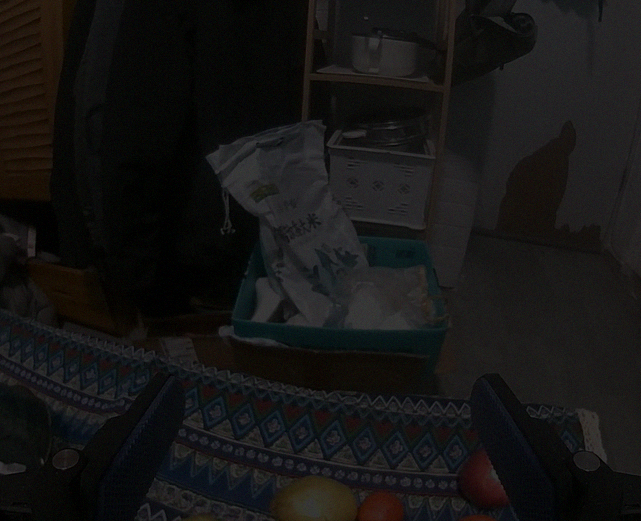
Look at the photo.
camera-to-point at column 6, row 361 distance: 48 cm.
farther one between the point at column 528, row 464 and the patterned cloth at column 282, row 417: The patterned cloth at column 282, row 417.
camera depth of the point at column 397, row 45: 73 cm.
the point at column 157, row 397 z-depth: 10 cm.
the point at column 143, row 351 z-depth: 51 cm.
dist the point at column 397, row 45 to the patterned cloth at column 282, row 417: 73 cm.
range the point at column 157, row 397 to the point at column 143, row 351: 47 cm.
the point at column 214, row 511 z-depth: 34 cm.
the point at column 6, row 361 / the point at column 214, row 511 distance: 43 cm.
